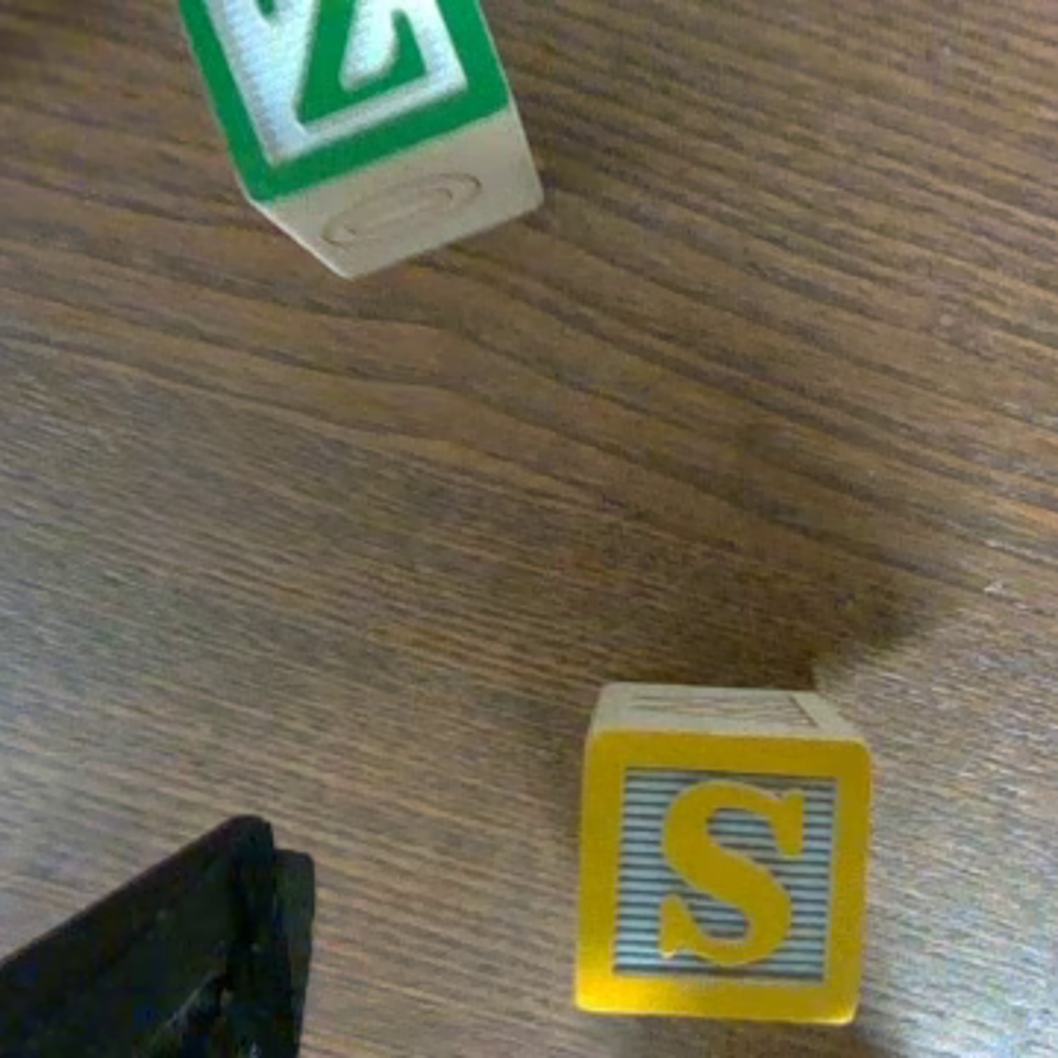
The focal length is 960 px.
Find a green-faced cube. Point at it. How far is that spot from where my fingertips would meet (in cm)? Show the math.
Where the fingertips would meet: pixel (639, 875), depth ≈ 9.5 cm
Green-faced cube: pixel (351, 83), depth ≈ 9.5 cm
Ahead = object depth − fingertip depth = 9.5 − 9.5 = 0.0 cm
Right of the fingertips ≈ -2.9 cm
Down from the fingertips ≈ -7.9 cm
Total distance = √(ahead² + right² + down²) = √(0.0² + (-2.9)² + (-7.9)²) = 8.4 cm
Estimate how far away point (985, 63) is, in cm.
13.0
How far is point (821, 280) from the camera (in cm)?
12.9
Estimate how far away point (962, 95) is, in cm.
13.0
